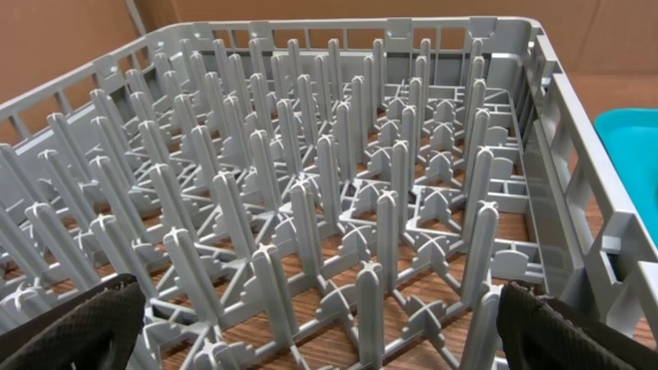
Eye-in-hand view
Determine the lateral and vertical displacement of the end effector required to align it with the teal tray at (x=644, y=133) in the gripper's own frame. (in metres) 0.331 m right, 0.067 m down
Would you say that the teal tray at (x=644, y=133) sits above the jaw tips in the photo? yes
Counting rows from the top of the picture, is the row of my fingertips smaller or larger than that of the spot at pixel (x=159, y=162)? larger
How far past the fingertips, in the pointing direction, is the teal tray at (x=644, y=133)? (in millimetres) 285 mm
